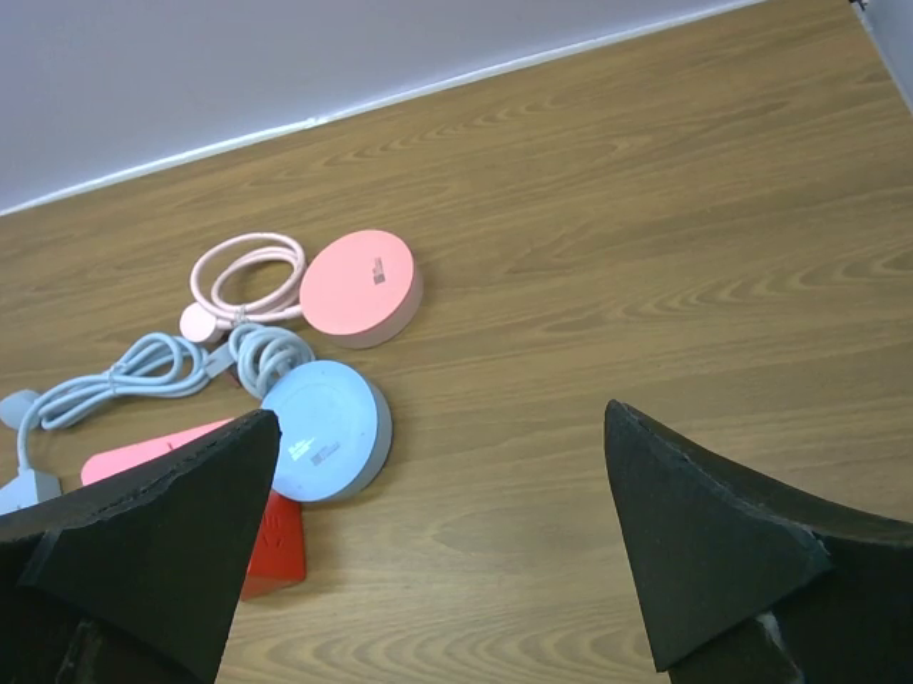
Along the gripper's pointing direction, would the pink power strip at column 106, row 463 lie beyond a 3.7 inches advance? Reply YES or NO.
YES.
Looking at this frame, should the TCP go left to align with the pink power strip at column 106, row 463? Reply YES or NO.
YES.
